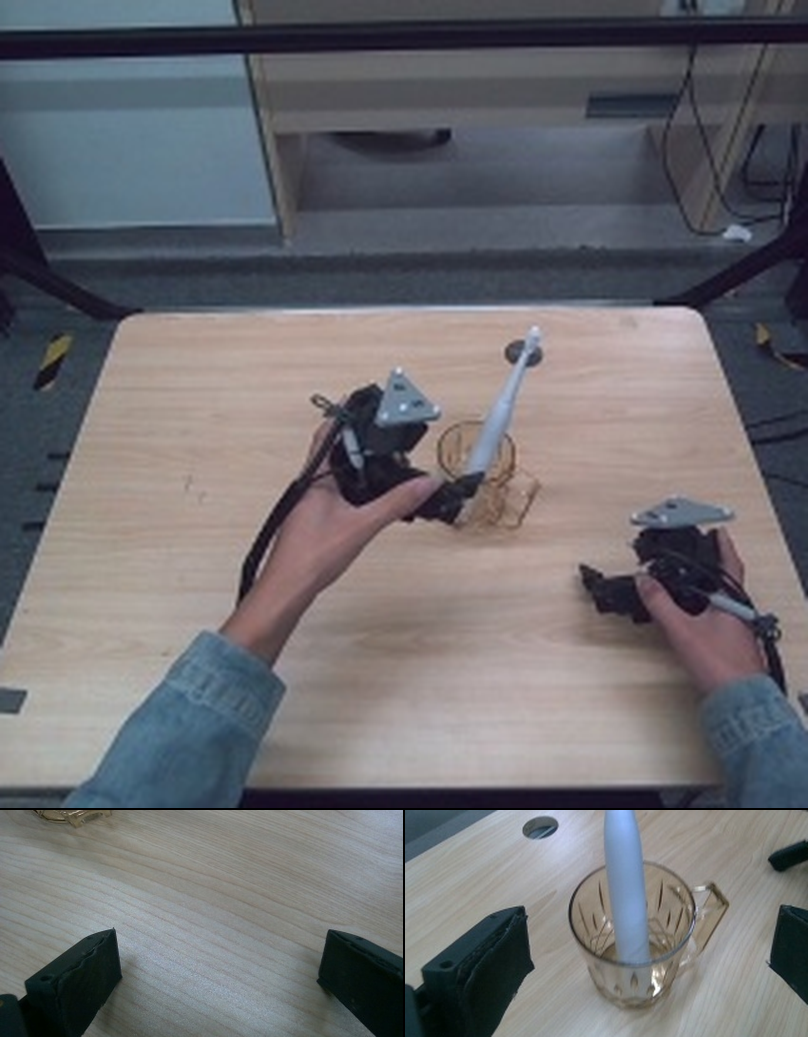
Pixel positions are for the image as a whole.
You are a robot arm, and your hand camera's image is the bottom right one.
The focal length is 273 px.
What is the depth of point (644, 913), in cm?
18.4
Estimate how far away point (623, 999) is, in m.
0.206
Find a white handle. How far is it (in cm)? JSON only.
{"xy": [624, 877], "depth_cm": 16.7}
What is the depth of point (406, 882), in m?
0.322
